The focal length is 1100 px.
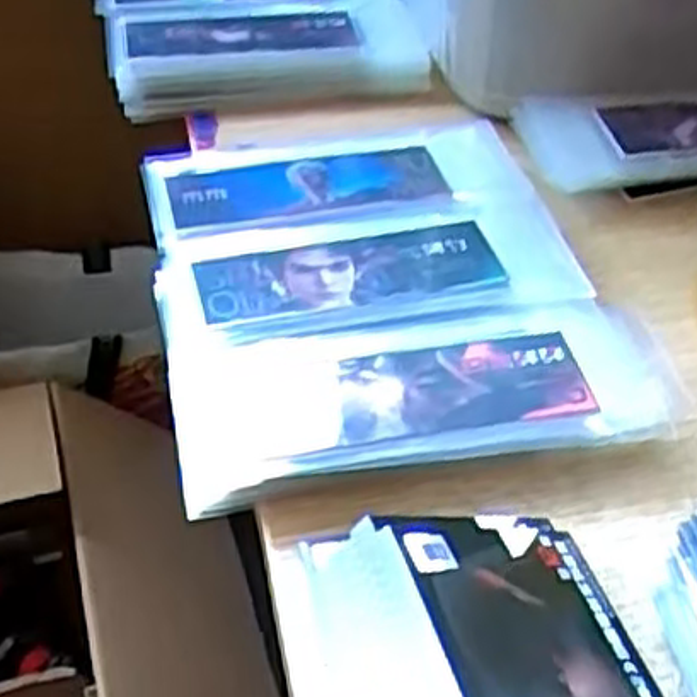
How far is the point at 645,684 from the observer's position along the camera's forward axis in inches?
14.02

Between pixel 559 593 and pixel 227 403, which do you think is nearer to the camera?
pixel 559 593

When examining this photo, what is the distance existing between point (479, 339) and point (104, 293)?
34.23 inches

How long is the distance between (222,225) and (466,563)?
8.85 inches

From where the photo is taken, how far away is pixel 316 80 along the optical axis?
64.5cm

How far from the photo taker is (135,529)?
104.7 cm

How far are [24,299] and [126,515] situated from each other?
15.20 inches

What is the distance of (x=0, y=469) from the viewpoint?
40.77 inches

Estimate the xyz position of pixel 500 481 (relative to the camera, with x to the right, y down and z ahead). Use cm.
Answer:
(6.1, 5.3, 44.2)

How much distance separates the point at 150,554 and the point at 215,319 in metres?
0.607

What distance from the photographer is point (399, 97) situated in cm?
64.5

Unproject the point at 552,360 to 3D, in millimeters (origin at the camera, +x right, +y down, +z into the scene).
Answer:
(84, 5, 451)

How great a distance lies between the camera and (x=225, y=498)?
1.398 ft

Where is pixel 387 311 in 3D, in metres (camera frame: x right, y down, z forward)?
(0.017, -0.016, 0.477)

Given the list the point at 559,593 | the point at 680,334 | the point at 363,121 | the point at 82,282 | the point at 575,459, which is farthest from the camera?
the point at 82,282

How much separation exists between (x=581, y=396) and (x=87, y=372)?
89.1 centimetres

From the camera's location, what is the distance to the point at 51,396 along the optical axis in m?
1.183

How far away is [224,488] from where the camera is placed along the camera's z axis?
0.425m

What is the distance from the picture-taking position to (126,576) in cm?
103.0

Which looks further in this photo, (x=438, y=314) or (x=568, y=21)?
(x=568, y=21)

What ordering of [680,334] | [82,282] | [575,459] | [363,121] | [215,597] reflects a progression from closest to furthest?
[575,459] → [680,334] → [363,121] → [215,597] → [82,282]

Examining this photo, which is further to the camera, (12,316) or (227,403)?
(12,316)

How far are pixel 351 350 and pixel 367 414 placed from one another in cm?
4.2
